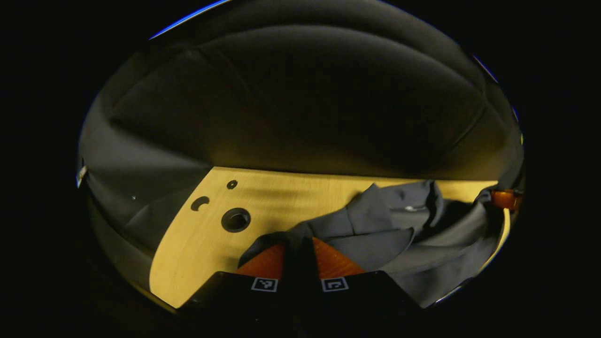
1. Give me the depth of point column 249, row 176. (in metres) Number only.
0.309
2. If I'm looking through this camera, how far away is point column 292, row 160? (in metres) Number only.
0.238
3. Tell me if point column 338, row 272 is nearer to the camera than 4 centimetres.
No
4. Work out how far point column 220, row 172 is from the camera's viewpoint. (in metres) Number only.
0.325
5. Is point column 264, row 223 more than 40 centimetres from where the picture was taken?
No
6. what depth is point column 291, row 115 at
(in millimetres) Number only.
145
